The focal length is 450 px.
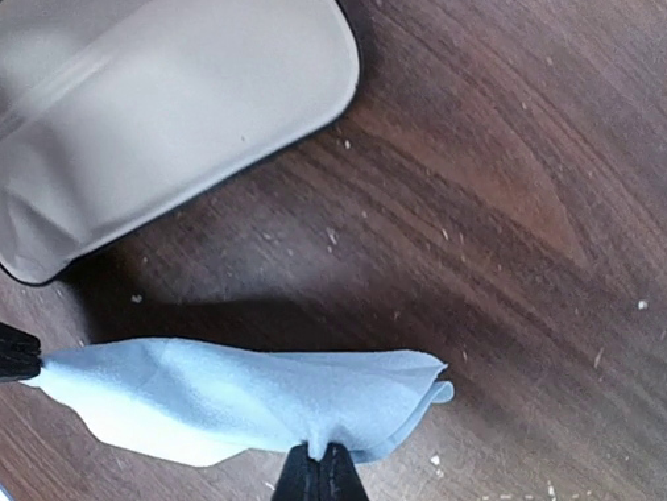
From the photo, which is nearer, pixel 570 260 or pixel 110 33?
pixel 110 33

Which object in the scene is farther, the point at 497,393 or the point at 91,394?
the point at 497,393

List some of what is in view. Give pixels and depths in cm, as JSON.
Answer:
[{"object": "counter", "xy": [517, 174], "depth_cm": 13.5}]

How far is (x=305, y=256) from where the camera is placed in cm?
14.5

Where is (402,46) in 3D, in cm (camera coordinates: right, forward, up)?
(2.4, 13.7, 6.7)

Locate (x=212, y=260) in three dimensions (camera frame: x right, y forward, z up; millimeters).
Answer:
(-41, 149, -4)

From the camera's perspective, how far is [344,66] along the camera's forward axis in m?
0.125

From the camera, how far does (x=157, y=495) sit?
0.516 feet

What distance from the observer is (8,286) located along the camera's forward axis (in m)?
0.161

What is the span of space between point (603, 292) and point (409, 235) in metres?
0.071

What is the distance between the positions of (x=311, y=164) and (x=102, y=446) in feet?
0.474

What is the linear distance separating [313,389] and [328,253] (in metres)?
0.058

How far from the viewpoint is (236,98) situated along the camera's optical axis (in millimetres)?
132

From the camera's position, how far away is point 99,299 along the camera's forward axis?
155 millimetres

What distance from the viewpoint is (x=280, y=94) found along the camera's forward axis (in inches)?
5.11

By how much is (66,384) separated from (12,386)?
0.092m

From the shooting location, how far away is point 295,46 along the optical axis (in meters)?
0.126
